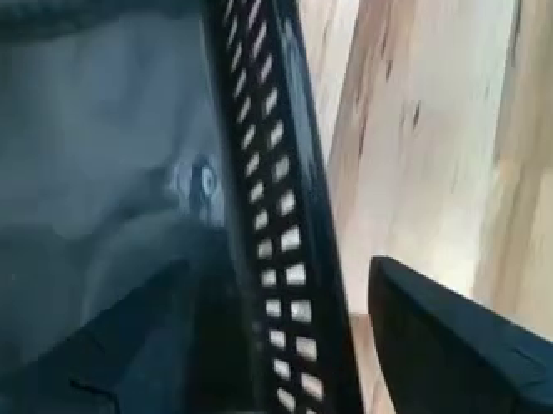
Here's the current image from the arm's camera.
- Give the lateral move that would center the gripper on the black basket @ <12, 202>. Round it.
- 3 inches left
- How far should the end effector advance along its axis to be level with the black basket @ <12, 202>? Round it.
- 2 inches
